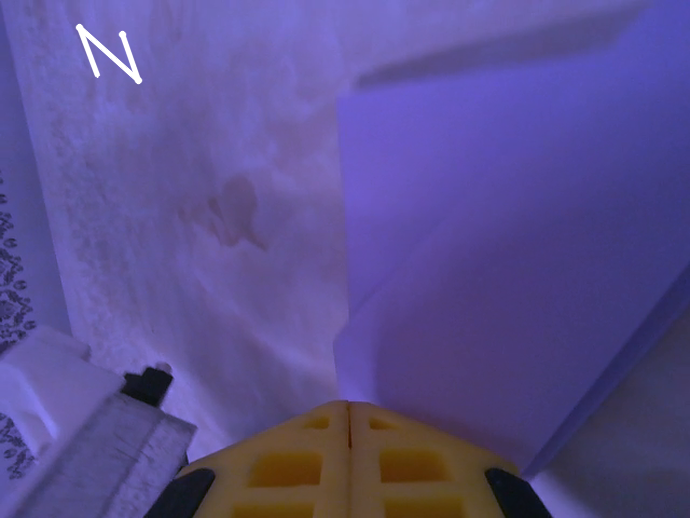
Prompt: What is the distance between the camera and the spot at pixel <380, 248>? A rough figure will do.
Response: About 4 inches from the camera.

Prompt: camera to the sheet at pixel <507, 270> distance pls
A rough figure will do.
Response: Depth: 3 inches.

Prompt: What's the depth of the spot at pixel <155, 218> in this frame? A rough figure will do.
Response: It's roughly 9 inches from the lens.

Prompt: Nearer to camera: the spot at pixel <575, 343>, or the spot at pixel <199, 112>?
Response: That would be the spot at pixel <575, 343>.

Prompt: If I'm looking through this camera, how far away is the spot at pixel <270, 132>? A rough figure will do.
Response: Maybe 5 inches.

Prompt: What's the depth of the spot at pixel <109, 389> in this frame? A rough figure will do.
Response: Somewhere near 4 inches.

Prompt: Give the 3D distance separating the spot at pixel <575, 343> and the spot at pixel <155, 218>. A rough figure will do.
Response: About 9 inches, straight-line.

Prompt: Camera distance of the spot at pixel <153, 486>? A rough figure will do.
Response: Maybe 3 inches.

